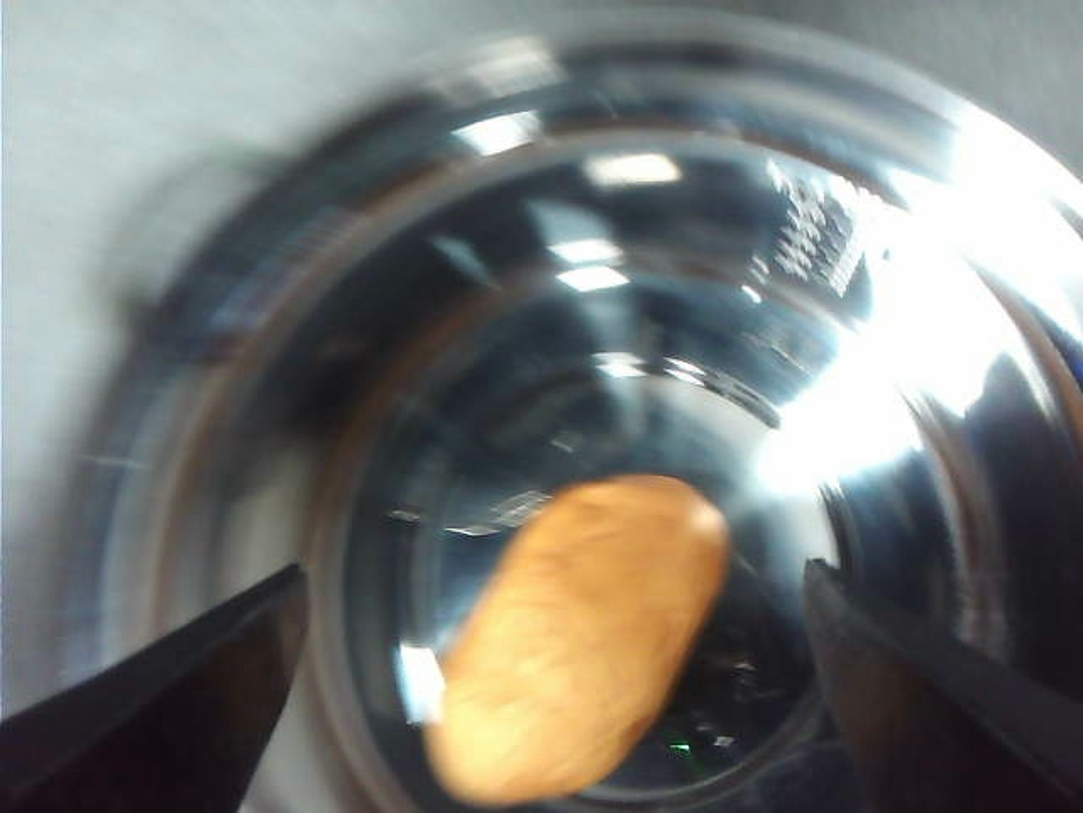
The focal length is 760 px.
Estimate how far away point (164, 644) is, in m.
0.096
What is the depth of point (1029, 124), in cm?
28.0
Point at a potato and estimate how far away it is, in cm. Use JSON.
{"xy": [566, 659], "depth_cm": 16.8}
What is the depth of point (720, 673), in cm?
22.5
